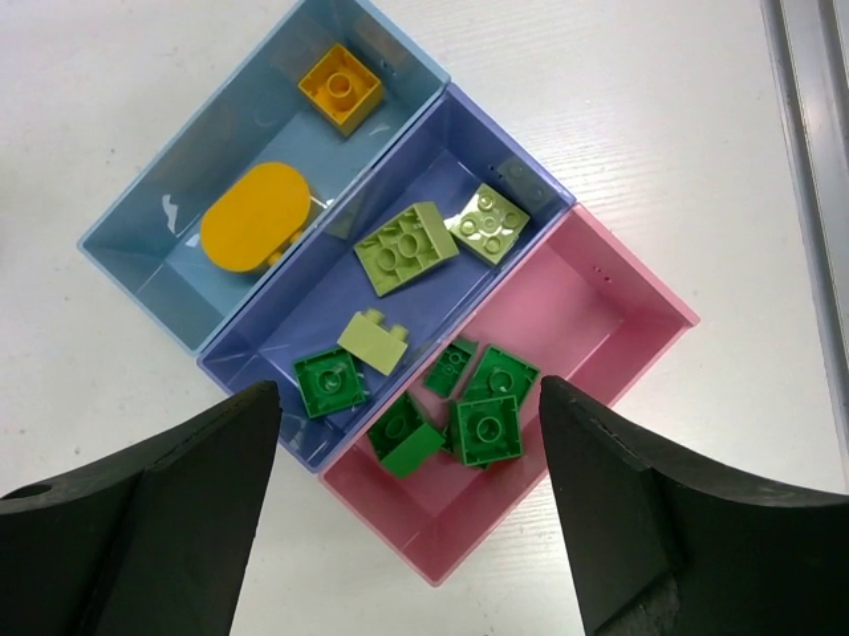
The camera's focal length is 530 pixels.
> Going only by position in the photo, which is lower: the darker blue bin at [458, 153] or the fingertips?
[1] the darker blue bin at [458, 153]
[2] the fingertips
2
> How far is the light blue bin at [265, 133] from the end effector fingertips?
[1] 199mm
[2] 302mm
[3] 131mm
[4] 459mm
1
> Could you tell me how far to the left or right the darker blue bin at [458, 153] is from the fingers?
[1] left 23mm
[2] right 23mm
2
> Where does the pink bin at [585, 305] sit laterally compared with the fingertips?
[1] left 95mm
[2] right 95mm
2
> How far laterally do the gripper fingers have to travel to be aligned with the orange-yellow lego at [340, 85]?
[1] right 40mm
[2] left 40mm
2
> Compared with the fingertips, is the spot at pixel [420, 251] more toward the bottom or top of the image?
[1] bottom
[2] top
2
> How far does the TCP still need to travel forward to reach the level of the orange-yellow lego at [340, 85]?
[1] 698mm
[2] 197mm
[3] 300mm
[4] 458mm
2
